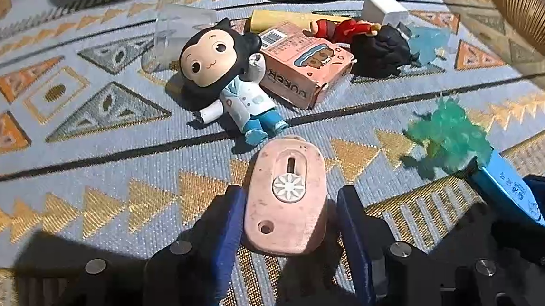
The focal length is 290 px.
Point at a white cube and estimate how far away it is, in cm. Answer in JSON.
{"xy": [383, 8], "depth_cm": 20.5}
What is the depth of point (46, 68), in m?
0.173
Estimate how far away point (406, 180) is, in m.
0.142
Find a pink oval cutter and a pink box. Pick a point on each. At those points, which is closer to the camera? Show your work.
Pink oval cutter: pixel (285, 196), depth ≈ 12.0 cm
Pink box: pixel (307, 68), depth ≈ 15.9 cm
Compare the depths: 12.0 < 15.9
Closer: pink oval cutter
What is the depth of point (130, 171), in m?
0.131
